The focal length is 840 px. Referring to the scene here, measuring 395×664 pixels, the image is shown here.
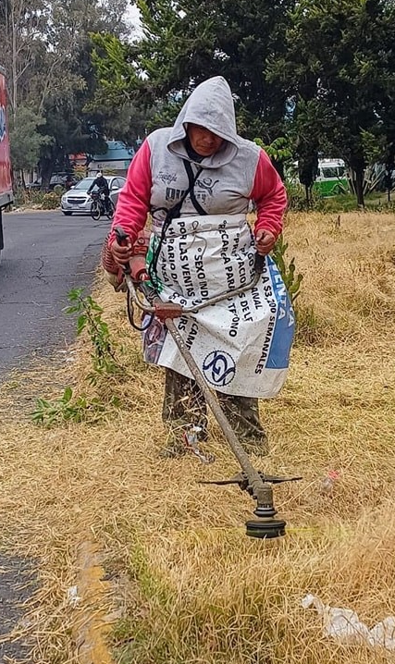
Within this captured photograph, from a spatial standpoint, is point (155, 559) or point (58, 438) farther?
point (58, 438)

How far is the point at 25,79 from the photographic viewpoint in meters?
49.9

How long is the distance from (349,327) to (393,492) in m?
3.33

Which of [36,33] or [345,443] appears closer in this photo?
[345,443]

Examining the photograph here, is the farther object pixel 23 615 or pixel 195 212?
pixel 195 212

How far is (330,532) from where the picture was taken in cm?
291

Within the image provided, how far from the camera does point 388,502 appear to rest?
307 centimetres

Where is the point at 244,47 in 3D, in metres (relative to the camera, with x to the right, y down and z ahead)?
(1.37, -8.22, 24.22)

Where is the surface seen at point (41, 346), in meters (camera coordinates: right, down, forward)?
(-1.34, 0.12, 7.24)

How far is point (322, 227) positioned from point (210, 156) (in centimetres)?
1077

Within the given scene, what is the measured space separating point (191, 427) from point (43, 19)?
49.6m

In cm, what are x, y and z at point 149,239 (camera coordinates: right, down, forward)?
(-22, -43, 394)

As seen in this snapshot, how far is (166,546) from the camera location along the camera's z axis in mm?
2897

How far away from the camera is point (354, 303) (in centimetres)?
714

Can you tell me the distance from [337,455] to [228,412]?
55cm

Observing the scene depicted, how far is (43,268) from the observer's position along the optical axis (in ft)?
42.0

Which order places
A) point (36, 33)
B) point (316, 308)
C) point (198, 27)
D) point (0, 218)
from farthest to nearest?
point (36, 33) → point (198, 27) → point (0, 218) → point (316, 308)

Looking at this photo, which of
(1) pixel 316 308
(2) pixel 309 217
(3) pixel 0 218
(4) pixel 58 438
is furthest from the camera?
(2) pixel 309 217

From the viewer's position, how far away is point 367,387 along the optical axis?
5.06 metres

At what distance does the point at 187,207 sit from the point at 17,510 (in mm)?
1521

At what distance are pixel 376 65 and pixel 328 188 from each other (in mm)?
12888

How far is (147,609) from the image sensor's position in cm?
255

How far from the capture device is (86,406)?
4.96m
